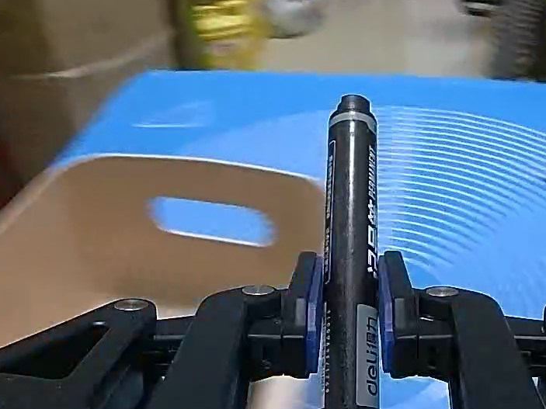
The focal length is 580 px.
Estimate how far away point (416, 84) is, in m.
0.63
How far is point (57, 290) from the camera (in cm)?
34.2
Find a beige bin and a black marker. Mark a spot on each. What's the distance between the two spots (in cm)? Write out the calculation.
Beige bin: at (80, 241), depth ≈ 36.2 cm
Black marker: at (352, 266), depth ≈ 12.4 cm
Gap across the image ≈ 19.3 cm
Depth gap = 36.2 - 12.4 = 23.8 cm
Straight-line distance = √(gap across the image² + depth gap²) = √(19.3² + 23.8²) = 30.6 cm
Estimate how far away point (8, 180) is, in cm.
114.3
